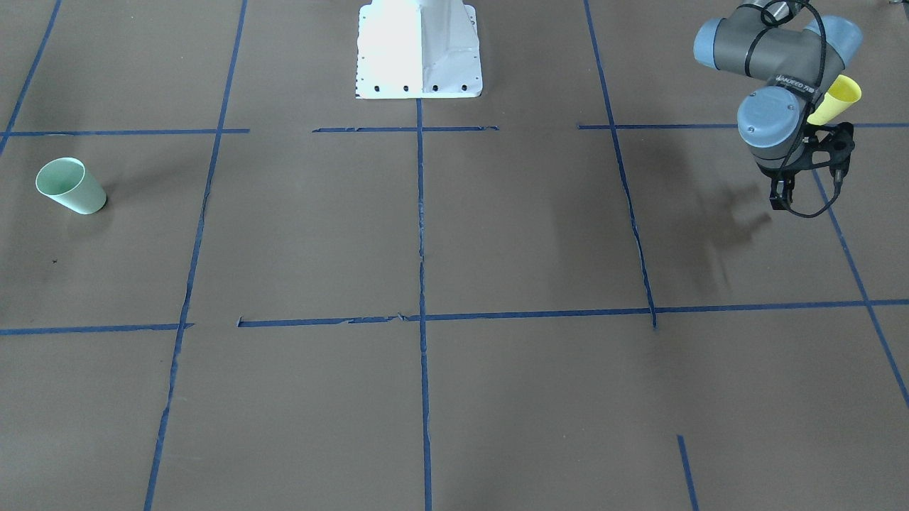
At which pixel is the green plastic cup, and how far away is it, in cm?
(67, 180), 86.6 cm
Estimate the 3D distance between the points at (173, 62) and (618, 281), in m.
1.01
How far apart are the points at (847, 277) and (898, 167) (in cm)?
31.9
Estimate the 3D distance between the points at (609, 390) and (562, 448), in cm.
12.4
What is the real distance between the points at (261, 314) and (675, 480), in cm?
70.3
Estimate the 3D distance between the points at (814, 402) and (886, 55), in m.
0.88
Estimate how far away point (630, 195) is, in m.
0.96
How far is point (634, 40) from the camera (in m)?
1.13
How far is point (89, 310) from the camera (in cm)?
81.6
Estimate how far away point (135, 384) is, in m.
0.77
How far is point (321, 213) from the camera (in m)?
0.91
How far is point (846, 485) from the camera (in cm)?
75.6
